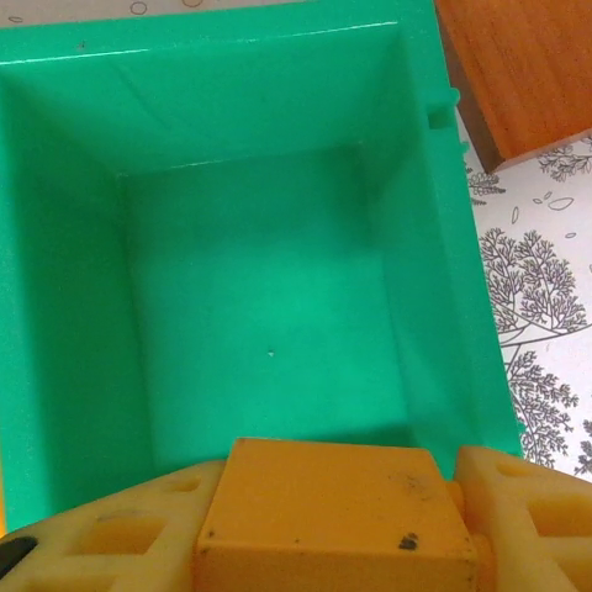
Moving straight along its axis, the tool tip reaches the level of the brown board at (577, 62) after fourteen centimetres.
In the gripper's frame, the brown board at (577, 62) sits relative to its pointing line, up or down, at eight centimetres up.
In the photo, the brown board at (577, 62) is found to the right of the gripper.
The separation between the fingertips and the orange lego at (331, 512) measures three centimetres.
